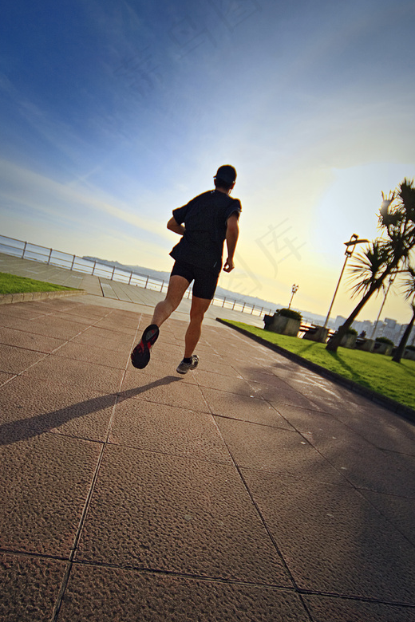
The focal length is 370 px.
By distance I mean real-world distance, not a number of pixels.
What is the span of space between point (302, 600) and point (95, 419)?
149 cm

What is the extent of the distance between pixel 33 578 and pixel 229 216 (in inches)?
117

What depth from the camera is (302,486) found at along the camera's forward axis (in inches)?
80.6

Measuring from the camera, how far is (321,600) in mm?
1206

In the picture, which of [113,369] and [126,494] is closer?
[126,494]

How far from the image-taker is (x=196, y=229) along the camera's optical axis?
3452 mm

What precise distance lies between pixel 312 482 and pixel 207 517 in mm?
937

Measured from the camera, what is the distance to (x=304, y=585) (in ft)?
4.10

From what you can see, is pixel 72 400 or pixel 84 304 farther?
pixel 84 304

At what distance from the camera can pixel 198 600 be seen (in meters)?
1.06

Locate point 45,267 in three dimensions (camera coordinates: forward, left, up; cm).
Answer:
(2096, 912, 235)

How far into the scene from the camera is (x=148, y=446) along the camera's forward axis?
2024 mm

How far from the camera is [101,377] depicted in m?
3.17

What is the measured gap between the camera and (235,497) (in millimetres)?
1717

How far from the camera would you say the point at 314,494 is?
200 cm

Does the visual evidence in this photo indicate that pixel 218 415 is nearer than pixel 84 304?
Yes

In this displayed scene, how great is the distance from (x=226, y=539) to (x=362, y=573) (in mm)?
585

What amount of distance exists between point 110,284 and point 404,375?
16.5m

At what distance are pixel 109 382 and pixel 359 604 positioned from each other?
2.35 m

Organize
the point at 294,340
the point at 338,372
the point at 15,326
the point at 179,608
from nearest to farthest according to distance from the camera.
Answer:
the point at 179,608 < the point at 15,326 < the point at 338,372 < the point at 294,340

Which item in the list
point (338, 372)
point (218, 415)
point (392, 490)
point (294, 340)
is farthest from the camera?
point (294, 340)

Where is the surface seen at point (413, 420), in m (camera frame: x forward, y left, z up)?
(5.48, -3.16, -1.70)

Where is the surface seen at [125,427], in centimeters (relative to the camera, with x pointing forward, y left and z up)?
(222, 51, -72)
